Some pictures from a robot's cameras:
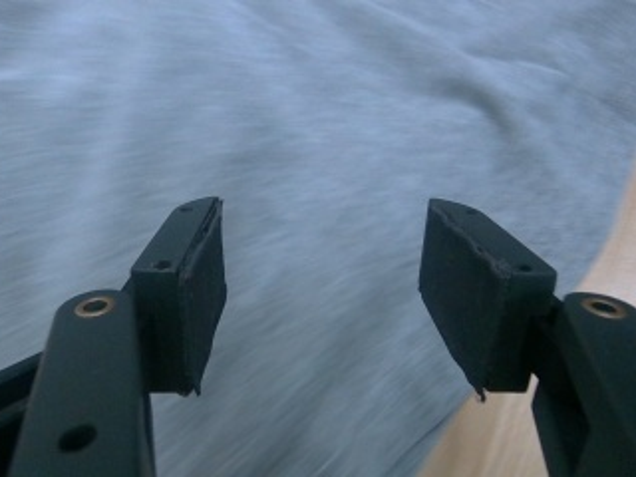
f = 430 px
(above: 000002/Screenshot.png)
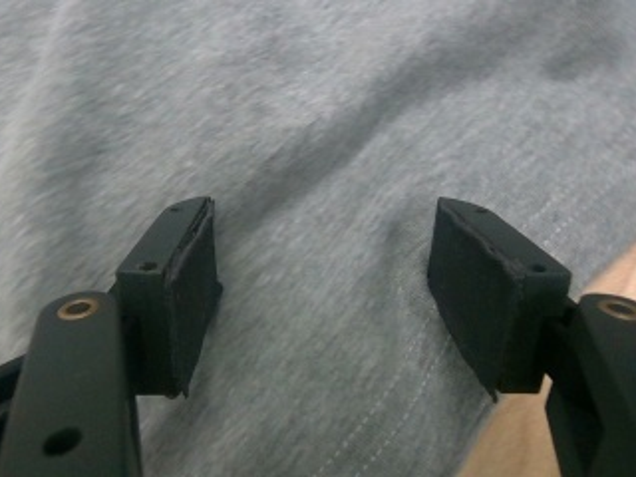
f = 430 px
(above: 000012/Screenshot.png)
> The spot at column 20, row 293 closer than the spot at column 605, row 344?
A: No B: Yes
A
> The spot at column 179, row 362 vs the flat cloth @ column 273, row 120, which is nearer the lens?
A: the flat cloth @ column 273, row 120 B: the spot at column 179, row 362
B
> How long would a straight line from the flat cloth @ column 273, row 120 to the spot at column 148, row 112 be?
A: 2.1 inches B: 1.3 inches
B
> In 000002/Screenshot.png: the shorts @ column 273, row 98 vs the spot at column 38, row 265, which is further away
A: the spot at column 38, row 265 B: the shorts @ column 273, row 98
B
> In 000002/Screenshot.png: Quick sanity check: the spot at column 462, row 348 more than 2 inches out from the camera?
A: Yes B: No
A
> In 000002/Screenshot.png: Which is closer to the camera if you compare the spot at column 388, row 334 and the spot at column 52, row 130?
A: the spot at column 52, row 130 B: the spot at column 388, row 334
B
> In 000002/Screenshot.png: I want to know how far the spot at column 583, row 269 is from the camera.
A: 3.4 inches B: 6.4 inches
B
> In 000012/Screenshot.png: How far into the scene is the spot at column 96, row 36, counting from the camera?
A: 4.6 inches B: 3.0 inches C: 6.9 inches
A
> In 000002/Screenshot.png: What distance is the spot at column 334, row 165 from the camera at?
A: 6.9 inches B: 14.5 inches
A
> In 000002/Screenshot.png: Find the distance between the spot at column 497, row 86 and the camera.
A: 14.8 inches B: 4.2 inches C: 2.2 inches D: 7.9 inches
D
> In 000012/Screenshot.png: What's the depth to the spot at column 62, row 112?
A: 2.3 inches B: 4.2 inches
B
